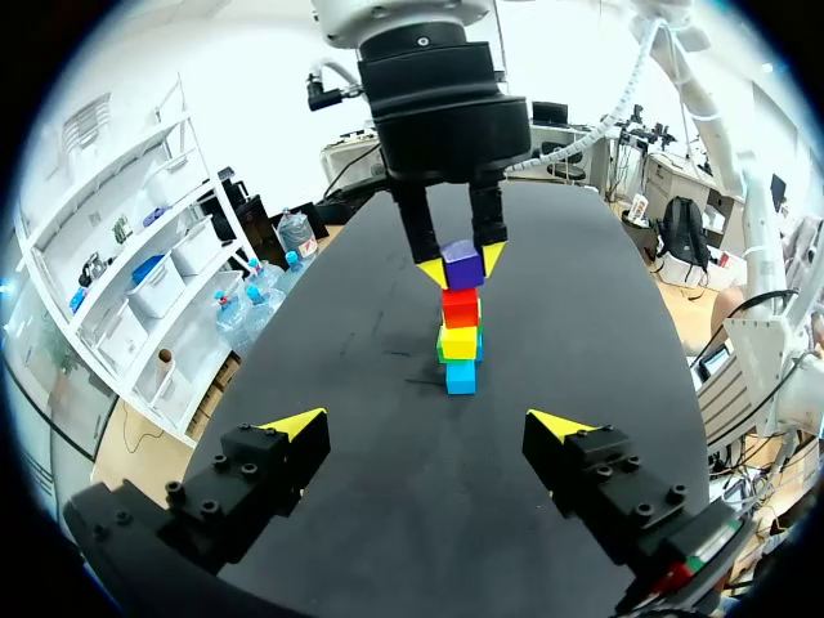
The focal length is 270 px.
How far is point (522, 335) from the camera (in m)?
0.336
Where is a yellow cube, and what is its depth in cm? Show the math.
Pixel: (458, 341)
Edge pixels: (440, 343), (477, 343)
Span in pixels = 477 - 440 = 37 px
Physical span: about 3.3 cm
Distance = focal length * physical span / span in pixels = 270 * 3.3 / 37 = 24.1 cm
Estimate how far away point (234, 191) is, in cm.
145.3
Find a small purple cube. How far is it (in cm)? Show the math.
Pixel: (461, 258)
Edge pixels: (458, 241), (468, 289)
Span in pixels = sqrt((468 - 458)^2 + (289 - 241)^2) = 49 px
Physical span: about 4.2 cm
Distance = focal length * physical span / span in pixels = 270 * 4.2 / 49 = 23.1 cm
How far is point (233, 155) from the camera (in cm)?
152.6
